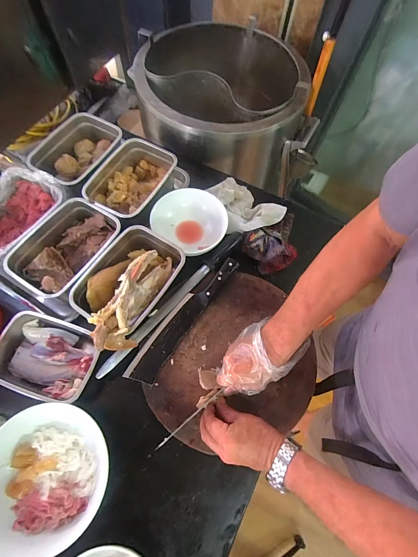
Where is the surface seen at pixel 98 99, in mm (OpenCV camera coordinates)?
(-653, -1059, 1632)

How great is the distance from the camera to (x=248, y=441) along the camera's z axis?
39.0cm

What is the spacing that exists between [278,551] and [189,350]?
0.923 m

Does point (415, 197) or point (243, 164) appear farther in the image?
point (243, 164)

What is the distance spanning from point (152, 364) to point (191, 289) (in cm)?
16.6

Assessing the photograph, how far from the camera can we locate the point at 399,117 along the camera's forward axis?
4.695 ft

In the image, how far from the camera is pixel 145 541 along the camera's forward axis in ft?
1.436

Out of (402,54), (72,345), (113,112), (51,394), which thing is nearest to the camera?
(51,394)

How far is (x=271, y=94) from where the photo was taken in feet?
3.193

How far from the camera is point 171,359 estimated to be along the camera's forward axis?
0.522m

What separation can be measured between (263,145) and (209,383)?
0.634 metres

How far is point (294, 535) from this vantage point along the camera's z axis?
36.76 inches

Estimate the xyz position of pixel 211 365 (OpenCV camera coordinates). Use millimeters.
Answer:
(4, 164, 522)

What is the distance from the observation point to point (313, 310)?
400 millimetres

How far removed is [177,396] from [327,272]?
1.077ft

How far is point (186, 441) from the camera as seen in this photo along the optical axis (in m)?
0.465

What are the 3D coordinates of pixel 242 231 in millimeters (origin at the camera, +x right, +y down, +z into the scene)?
(75, -106, 626)

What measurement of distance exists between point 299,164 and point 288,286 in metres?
0.457

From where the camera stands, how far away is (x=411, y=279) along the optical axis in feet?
0.970

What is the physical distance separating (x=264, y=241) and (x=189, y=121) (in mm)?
363

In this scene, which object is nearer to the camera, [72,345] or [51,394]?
[51,394]

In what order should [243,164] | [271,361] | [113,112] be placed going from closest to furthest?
[271,361]
[243,164]
[113,112]

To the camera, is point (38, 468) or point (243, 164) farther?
point (243, 164)
